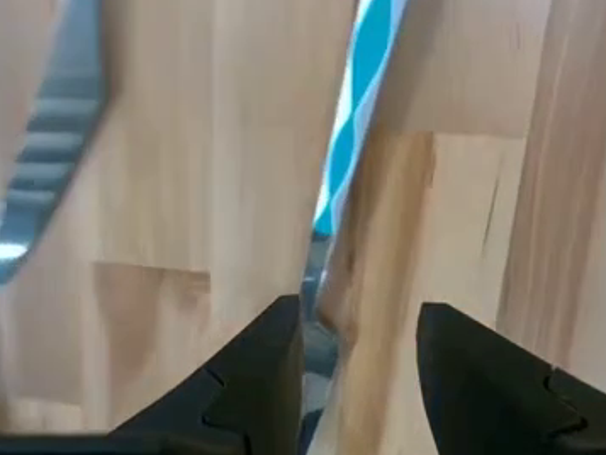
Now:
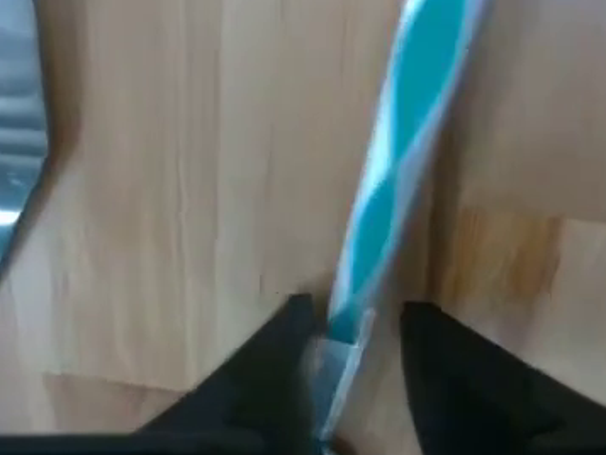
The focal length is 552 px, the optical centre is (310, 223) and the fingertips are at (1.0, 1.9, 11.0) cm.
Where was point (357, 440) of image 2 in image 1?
[336, 315]
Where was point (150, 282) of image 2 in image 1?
[167, 189]
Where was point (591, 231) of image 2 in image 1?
[453, 141]
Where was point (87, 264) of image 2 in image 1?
[125, 177]
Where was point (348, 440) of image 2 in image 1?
[329, 315]
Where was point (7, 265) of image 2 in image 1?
[69, 185]
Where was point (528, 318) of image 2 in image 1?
[420, 206]
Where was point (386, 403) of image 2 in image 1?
[357, 284]
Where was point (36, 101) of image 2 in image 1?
[95, 68]
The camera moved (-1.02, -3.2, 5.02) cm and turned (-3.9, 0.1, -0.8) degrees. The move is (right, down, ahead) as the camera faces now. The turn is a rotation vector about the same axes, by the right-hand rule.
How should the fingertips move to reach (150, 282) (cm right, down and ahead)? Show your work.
In image 1: (167, 189)
Lens distortion: small
Without the rotation = (167, 189) rotated by (3.9, -0.1, 0.8) degrees = (166, 149)
Shift in y = 149 - 282 = -133 px
Pixels from centre = 149 - 223 = -74 px
Depth = (focal length · move down - pixels from centre · move ahead) / shift = (552 · (-3.2) - (-74) · 5.02) / (-133) = (-1766.4 - (-371.48)) / (-133) = -1394.92 / (-133) = 10.5 cm
Right of the camera = (x - centre x) · depth / focal length = (150 - 310) · 10.5 / 552 = -3.0 cm
Down from the camera = (y - centre y) · depth / focal length = (282 - 223) · 10.5 / 552 = 1.1 cm
Offset = (right, down, depth) - fingertips = (-3.0, 1.1, 10.5) - (1.0, 1.9, 11.0) = (-4.0, -0.8, -0.5) cm
Would closing now pinch that exact spot? maybe
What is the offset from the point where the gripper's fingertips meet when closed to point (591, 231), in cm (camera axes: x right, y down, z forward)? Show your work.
In image 1: (453, 141)
Lens distortion: small
Without the rotation = (453, 141) rotated by (3.9, -0.1, 0.8) degrees = (455, 104)
Shift in x = 455 - 591 = -136 px
Pixels from centre = 455 - 310 = 145 px
Depth = (focal length · move right - pixels from centre · move ahead) / shift = (552 · (-1.02) - 145 · 5.02) / (-136) = (-563.04 - 727.9) / (-136) = -1290.94 / (-136) = 9.5 cm
Right of the camera = (x - centre x) · depth / focal length = (591 - 310) · 9.5 / 552 = 4.8 cm
Down from the camera = (y - centre y) · depth / focal length = (231 - 223) · 9.5 / 552 = 0.1 cm
Offset = (right, down, depth) - fingertips = (4.8, 0.1, 9.5) - (1.0, 1.9, 11.0) = (3.8, -1.8, -1.5) cm
Would closing now pinch that exact spot? no
